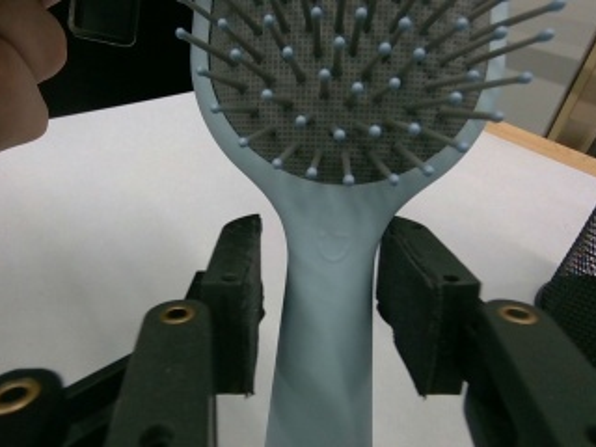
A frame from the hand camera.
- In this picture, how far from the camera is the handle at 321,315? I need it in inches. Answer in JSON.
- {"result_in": 3.4}
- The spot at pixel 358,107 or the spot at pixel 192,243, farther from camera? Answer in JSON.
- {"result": "spot at pixel 192,243"}
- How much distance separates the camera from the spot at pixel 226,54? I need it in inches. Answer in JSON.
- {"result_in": 3.2}
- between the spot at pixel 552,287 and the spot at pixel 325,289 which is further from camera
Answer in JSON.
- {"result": "spot at pixel 552,287"}
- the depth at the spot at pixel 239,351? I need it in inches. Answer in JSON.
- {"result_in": 2.9}
